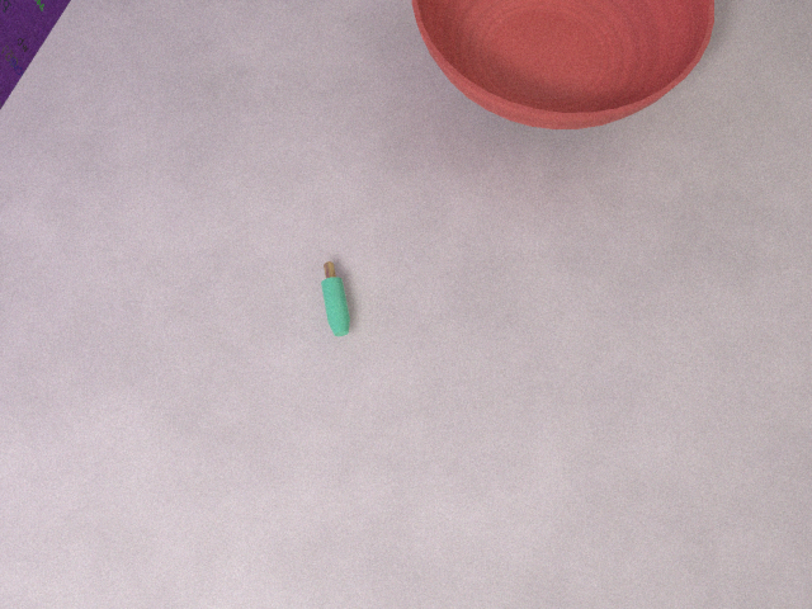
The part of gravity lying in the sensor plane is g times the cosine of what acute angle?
69°
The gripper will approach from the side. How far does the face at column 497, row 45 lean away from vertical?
90°
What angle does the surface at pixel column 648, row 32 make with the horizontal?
44°
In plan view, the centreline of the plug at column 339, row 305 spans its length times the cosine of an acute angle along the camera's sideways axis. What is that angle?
78°
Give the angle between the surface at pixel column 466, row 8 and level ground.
40°
